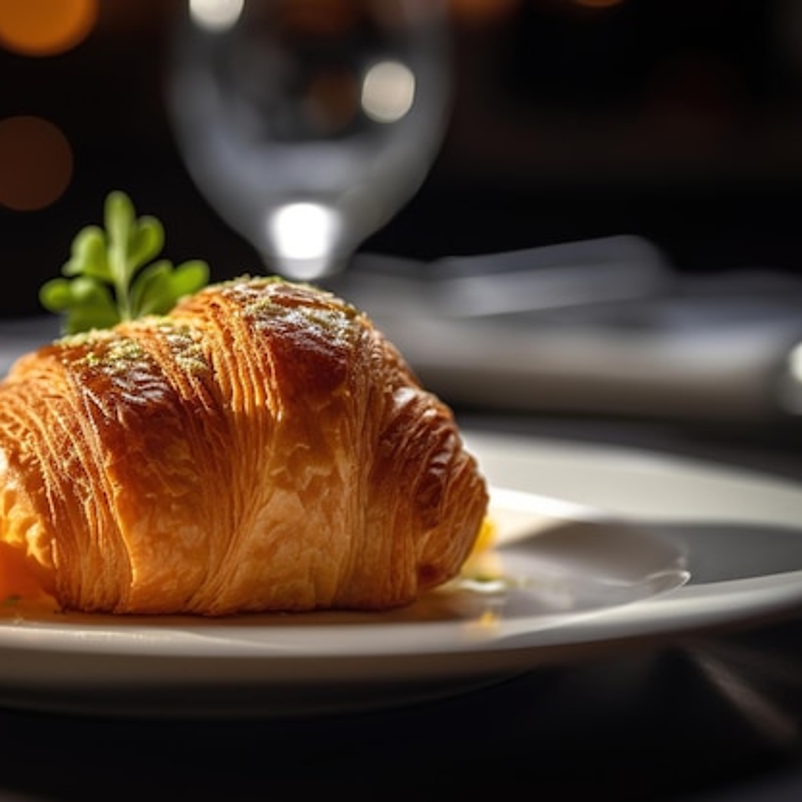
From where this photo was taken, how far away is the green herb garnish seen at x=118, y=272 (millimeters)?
577

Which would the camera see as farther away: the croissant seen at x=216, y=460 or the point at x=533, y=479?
point at x=533, y=479

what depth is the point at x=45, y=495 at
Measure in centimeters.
51.6

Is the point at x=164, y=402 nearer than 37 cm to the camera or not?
Nope

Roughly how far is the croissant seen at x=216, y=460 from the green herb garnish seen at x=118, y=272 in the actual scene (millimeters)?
81

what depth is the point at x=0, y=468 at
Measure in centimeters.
52.5

